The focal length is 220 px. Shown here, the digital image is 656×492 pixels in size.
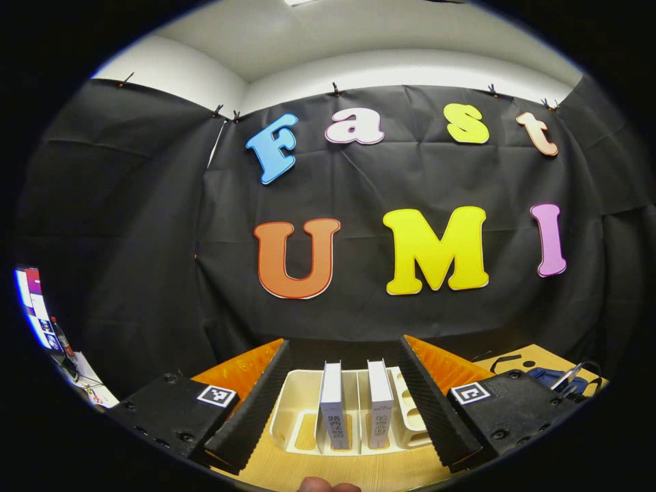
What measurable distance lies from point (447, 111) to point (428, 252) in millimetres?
586

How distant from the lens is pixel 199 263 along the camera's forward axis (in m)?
0.68

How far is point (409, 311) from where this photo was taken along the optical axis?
572mm

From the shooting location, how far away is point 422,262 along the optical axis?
0.56m

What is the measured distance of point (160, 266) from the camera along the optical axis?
1.787 ft

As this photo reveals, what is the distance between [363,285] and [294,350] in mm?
345

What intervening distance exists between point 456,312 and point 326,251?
1.485ft

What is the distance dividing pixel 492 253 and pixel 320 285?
1.753 feet

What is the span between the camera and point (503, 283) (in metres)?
0.50

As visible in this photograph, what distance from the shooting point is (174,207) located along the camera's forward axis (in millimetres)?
593

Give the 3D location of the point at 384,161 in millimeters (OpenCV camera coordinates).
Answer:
(166, -291, 594)

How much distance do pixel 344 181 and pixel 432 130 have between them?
364 millimetres

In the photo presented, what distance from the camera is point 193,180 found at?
652 mm

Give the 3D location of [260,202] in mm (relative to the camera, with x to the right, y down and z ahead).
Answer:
(-221, -158, 665)

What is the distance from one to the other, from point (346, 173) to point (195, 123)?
2.188 ft

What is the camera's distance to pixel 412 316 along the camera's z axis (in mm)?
570

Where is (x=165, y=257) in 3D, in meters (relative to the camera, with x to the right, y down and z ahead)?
(-0.535, 0.042, 0.565)

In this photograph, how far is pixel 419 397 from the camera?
0.265 ft
